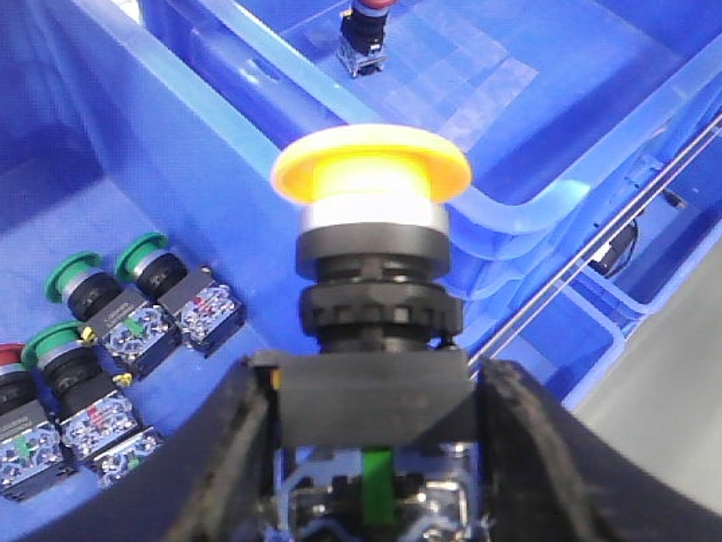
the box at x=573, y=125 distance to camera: 21.7 inches
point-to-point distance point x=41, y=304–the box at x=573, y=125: 16.7 inches
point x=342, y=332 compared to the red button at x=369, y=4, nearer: Point x=342, y=332
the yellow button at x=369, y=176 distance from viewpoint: 4.4 inches
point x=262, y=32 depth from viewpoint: 13.1 inches
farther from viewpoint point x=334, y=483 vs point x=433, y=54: Point x=433, y=54
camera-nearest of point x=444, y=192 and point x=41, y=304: Point x=444, y=192
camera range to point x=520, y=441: 3.6 inches
